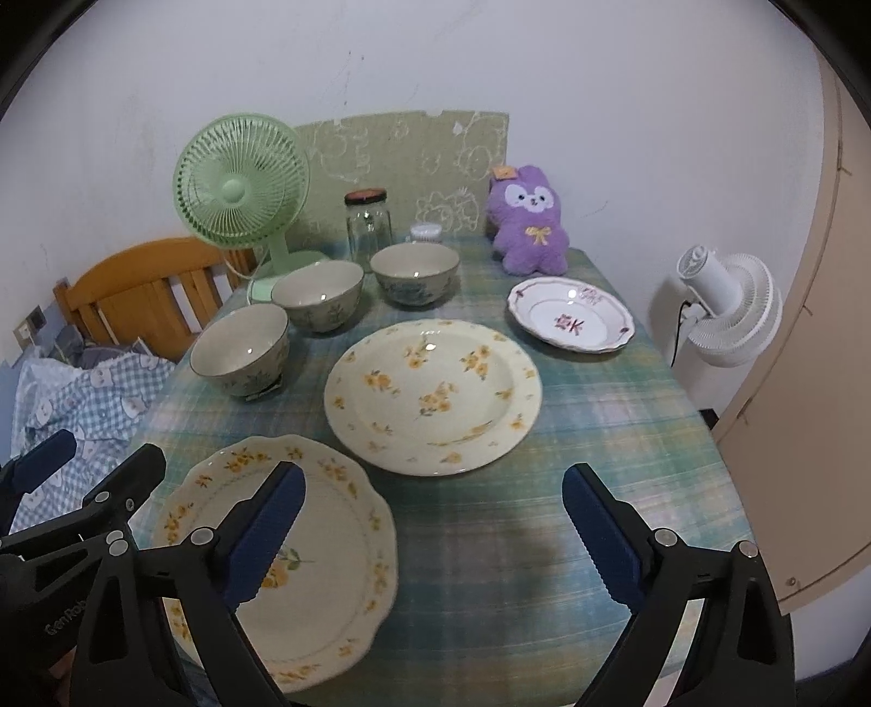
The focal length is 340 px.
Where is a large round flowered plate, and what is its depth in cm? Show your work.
Position in the image: (428, 396)
Edges: (324, 397), (541, 397)
Size in pixels = 541 - 324 = 217 px
Actual size: about 20.1 cm
Distance = focal length * actual size / size in pixels = 340 * 20.1 / 217 = 31.5 cm
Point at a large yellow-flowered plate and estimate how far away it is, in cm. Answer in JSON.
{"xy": [321, 602], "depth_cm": 18.8}
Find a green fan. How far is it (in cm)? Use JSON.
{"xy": [240, 185], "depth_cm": 34.4}
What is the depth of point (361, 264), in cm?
55.1
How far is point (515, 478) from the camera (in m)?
0.273
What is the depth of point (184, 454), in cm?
29.0
